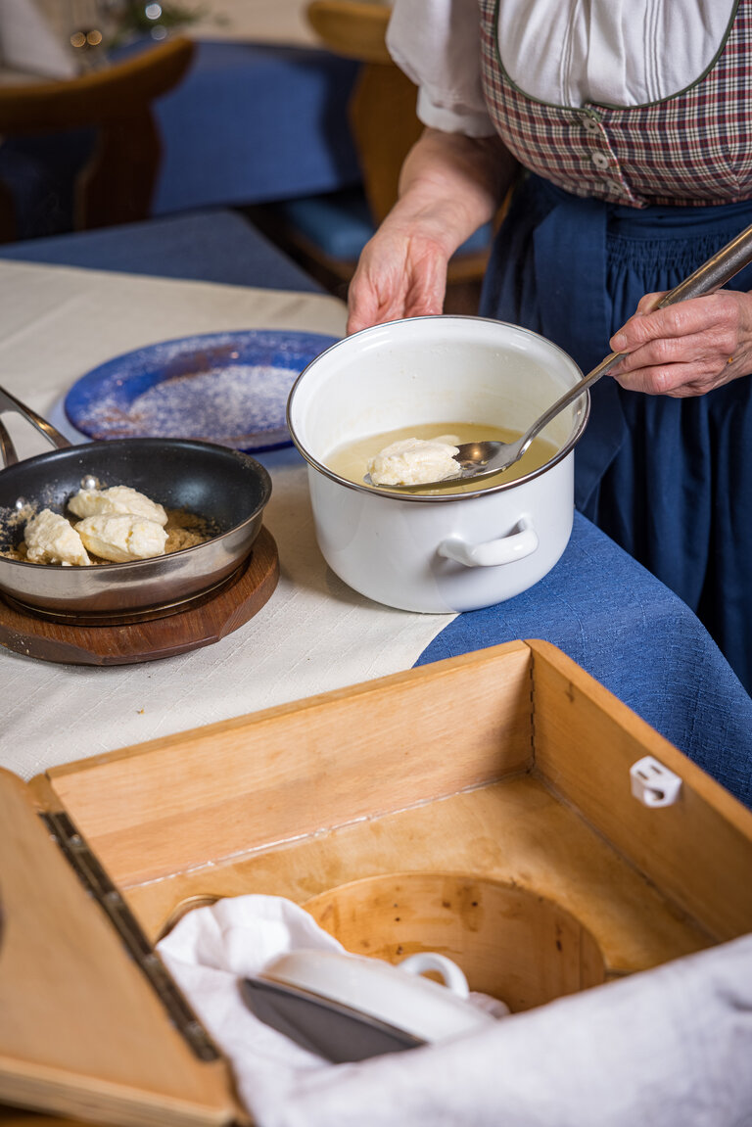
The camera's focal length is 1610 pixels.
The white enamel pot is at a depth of 1009 mm.
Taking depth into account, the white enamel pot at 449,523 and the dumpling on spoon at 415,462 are 95 mm apart.
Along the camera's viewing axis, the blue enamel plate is 1412 mm out.
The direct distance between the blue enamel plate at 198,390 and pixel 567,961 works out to 662 mm.
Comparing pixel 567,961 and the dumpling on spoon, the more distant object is the dumpling on spoon.
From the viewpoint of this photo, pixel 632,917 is 925 mm away.
